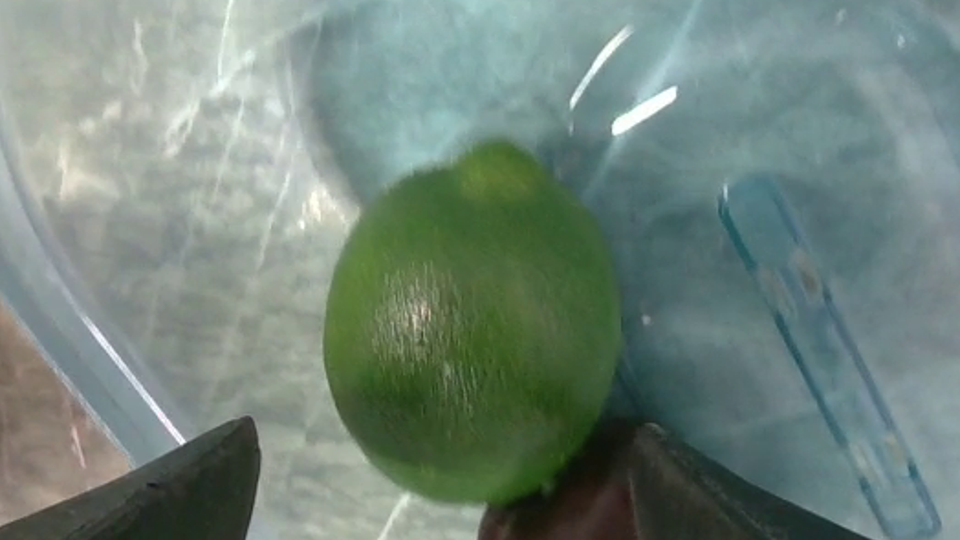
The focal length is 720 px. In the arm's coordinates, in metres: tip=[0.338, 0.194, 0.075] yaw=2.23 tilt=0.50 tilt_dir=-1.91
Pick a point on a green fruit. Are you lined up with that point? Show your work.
Green fruit: at (473, 324)
Spot straight below the gripper: (439, 438)
Error right in the picture: about 0.007 m
Error up in the picture: about 0.026 m
Picture right, in the arm's axes = (cos(yaw), sin(yaw)) = (cos(2.23), sin(2.23)) = (-0.612, 0.790)
Picture up, in the arm's axes = (-sin(yaw), cos(yaw)) = (-0.790, -0.612)
Move = error right * picture right + error up * picture up = 0.007 * (-0.612, 0.790) + 0.026 * (-0.790, -0.612) = (-0.025, -0.010) m
Target = tip + move = (0.338, 0.194) + (-0.025, -0.010) = (0.313, 0.184) m
Length of the move = sqrt((-0.025)^2 + (-0.010)^2) = 0.027 m
Lined up (within 0.02 m)? 0.027 >= 0.02, so no
